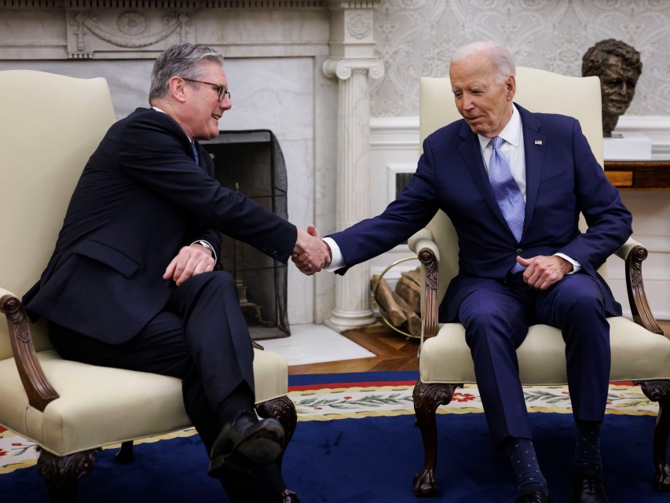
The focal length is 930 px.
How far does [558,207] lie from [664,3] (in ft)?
7.90

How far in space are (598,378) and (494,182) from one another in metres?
0.68

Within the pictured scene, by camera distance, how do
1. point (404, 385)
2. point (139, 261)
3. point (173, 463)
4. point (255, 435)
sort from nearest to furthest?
point (255, 435)
point (139, 261)
point (173, 463)
point (404, 385)

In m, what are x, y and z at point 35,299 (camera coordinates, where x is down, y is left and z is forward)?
(0.12, 0.76, 2.37)

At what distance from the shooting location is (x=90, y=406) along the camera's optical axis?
2064 mm

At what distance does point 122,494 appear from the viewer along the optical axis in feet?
8.54

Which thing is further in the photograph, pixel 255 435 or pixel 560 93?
pixel 560 93

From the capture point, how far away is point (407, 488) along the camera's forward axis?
2629 mm

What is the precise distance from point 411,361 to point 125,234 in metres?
1.88

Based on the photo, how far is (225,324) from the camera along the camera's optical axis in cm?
224

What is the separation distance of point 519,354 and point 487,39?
2.56 m

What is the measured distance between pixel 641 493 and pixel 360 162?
2.29 meters

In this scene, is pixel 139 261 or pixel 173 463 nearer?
pixel 139 261

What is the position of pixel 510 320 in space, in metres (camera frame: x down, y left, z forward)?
(0.19, -0.48, 2.52)

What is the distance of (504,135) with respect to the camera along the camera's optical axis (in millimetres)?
2817

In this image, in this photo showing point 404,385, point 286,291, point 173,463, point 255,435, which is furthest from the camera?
point 286,291

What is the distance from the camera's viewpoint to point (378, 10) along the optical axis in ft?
15.1

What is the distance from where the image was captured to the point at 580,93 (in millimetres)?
3092

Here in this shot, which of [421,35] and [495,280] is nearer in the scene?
[495,280]

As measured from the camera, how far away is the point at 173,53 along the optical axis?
2583 millimetres

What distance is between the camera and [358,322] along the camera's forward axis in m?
4.56

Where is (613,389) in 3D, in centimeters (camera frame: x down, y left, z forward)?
(53, -106, 355)

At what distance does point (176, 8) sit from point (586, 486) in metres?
2.81
